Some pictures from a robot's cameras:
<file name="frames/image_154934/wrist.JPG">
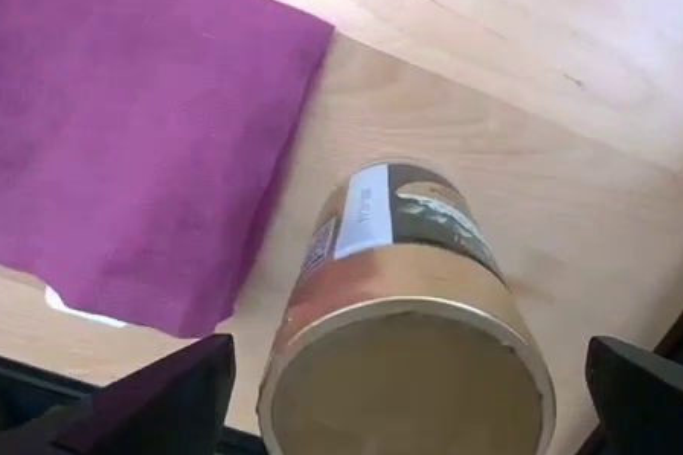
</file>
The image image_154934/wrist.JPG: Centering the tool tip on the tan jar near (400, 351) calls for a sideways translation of 0.004 m to the left.
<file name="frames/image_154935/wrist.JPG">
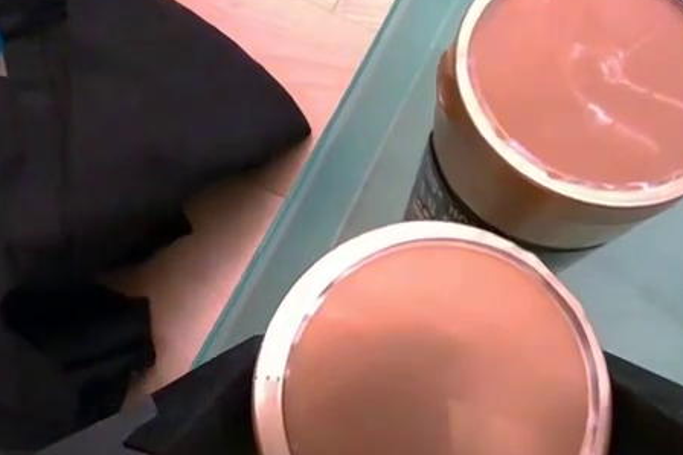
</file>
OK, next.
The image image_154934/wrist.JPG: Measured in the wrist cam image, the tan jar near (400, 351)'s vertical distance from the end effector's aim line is 0.010 m up.
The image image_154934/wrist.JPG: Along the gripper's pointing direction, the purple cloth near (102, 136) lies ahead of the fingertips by 0.062 m.
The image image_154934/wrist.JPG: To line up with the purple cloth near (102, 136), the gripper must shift left.
